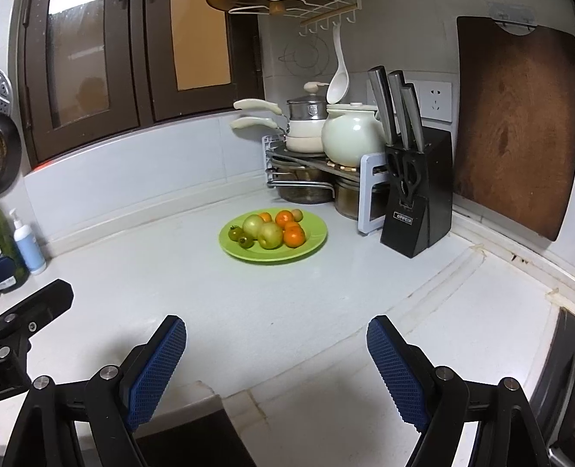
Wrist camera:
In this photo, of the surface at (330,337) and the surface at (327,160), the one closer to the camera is the surface at (330,337).
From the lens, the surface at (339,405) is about 9.3 in away.
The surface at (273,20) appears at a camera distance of 24.3 in.
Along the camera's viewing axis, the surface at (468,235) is 19.6 in out.
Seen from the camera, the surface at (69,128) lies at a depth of 20.0 in.
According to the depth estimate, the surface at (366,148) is 18.9 in from the camera.
